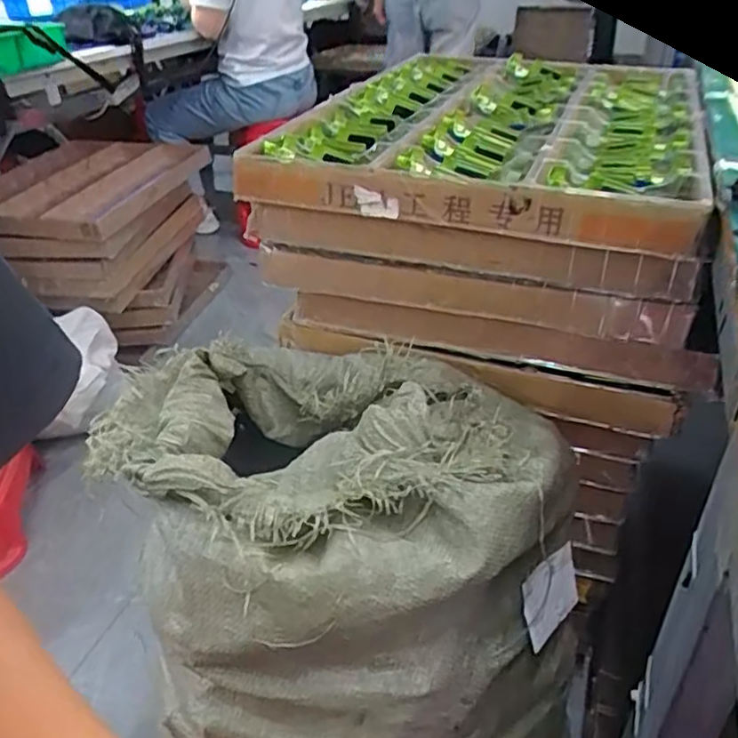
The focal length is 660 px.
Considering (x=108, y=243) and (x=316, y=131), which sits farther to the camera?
(x=108, y=243)

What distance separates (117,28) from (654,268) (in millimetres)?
1692

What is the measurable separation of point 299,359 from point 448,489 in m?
0.31

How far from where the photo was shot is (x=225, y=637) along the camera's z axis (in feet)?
1.65

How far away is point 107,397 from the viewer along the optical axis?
1.42 m

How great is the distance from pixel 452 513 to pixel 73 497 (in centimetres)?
135.4

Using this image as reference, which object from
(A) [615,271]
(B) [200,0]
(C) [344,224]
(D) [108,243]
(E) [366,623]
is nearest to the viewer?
(E) [366,623]

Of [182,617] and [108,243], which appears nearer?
[182,617]

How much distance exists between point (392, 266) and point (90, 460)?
1.126 feet

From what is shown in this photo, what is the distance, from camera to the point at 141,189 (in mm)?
1595

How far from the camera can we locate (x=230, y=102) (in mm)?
2016

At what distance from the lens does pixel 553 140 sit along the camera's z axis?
0.70 meters

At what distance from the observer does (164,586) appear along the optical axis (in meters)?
0.56

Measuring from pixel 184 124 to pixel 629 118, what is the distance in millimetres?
1796

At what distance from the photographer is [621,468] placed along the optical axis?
73.6 centimetres

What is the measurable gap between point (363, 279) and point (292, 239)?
0.285ft

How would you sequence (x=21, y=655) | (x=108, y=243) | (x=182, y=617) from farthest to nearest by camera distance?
(x=108, y=243), (x=182, y=617), (x=21, y=655)

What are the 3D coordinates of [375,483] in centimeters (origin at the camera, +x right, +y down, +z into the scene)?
(0.5, 8.9, 51.7)

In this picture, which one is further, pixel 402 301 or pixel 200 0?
pixel 200 0

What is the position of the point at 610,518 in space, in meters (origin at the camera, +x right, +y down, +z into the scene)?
(0.287, 0.178, 0.784)

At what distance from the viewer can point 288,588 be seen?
474 mm

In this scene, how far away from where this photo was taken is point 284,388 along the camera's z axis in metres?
0.74

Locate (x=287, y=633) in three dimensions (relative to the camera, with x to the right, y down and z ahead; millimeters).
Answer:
(-59, 193, 481)
